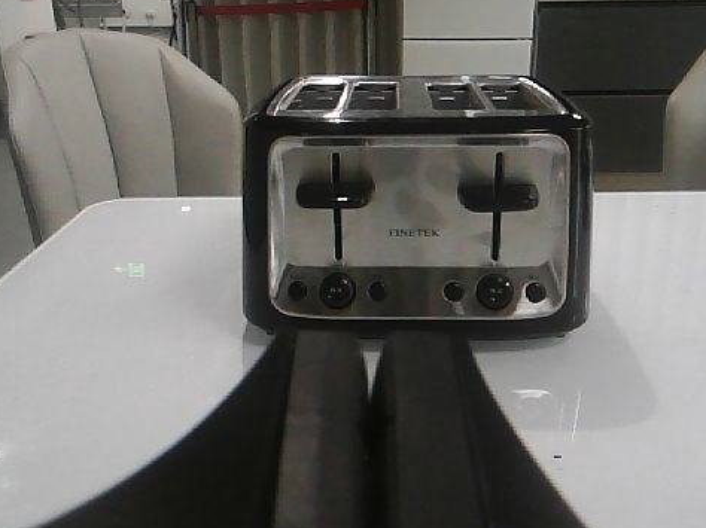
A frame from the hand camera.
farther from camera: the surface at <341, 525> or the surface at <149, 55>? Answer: It would be the surface at <149, 55>.
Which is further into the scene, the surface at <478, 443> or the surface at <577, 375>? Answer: The surface at <577, 375> is further away.
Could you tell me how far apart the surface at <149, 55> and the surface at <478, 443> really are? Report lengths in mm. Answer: 1677 millimeters
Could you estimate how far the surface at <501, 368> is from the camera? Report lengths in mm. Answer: It's roughly 532 millimeters from the lens.
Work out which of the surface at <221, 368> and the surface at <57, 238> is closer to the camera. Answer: I'd say the surface at <221, 368>.
